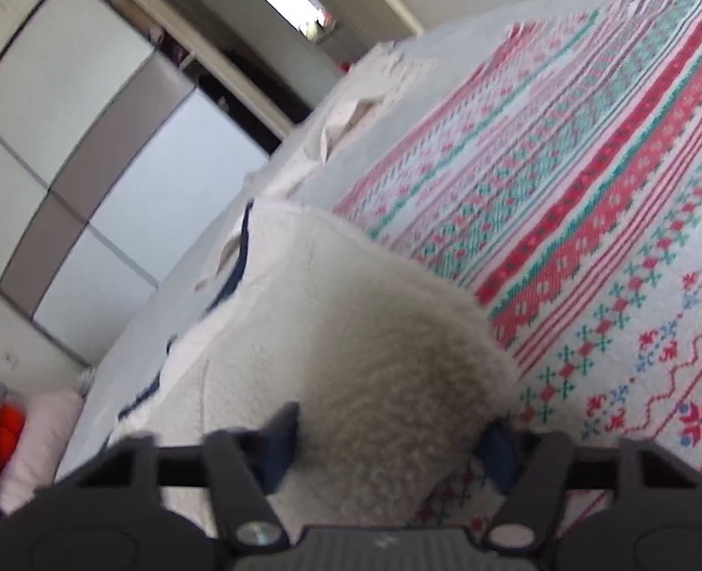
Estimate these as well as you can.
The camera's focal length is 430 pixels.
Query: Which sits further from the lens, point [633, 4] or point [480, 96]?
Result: point [480, 96]
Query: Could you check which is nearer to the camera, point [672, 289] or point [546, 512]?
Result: point [546, 512]
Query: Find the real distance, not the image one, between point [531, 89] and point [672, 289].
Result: roughly 25.0 cm
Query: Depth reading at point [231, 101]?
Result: roughly 182.0 cm
